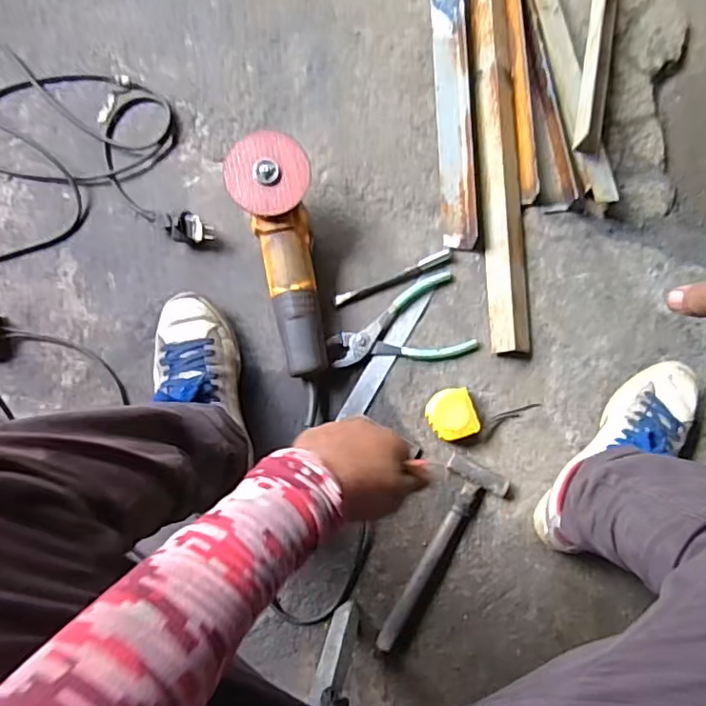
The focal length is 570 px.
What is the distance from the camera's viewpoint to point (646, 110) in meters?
0.827

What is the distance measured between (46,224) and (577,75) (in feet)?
2.443

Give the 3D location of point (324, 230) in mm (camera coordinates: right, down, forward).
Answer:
(-36, -164, 804)

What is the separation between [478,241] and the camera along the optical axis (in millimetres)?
774

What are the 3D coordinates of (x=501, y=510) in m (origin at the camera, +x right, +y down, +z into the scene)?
(0.195, 0.207, 0.714)

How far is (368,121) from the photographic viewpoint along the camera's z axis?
832 mm

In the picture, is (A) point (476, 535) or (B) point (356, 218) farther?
(B) point (356, 218)

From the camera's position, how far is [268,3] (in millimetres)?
881

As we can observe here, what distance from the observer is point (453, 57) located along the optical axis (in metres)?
0.839

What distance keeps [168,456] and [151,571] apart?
0.226m

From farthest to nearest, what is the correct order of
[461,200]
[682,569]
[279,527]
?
[461,200], [682,569], [279,527]

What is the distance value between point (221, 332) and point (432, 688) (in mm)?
522

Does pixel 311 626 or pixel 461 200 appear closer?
pixel 311 626

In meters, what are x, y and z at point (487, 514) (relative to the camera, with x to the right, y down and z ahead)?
(0.177, 0.213, 0.714)

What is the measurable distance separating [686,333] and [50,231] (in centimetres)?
87.4

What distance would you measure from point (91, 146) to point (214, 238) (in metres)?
0.210

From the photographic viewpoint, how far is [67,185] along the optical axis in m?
0.819

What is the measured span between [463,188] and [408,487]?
1.670 feet

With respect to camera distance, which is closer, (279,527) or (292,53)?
(279,527)

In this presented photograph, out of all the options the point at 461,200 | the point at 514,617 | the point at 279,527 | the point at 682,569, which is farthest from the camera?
the point at 461,200

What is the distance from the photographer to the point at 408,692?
2.229 feet

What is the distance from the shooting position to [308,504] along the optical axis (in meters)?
0.328

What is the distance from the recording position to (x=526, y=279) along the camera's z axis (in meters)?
0.773
